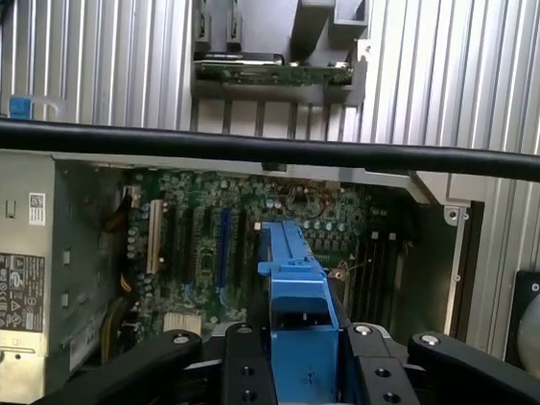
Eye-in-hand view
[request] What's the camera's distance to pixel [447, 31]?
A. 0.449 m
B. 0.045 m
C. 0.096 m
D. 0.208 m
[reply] A
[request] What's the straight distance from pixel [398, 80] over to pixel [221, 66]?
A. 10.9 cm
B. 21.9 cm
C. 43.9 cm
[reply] B
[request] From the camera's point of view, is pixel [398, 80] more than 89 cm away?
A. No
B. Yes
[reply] A
